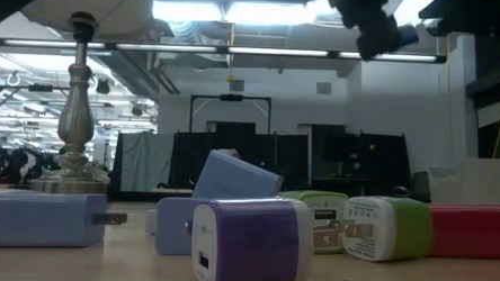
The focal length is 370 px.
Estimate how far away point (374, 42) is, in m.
0.477
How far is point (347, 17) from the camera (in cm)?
52.7
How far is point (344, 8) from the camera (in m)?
0.510
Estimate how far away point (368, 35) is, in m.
0.487
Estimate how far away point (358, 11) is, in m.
0.510
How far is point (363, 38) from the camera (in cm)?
49.2
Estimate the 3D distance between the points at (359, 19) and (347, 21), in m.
0.017
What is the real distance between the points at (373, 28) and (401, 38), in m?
0.039
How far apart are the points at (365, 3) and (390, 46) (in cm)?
7.3
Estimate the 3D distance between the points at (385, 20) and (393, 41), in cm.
2.9
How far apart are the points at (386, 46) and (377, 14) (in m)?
0.063
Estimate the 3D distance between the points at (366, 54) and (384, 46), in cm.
2.4
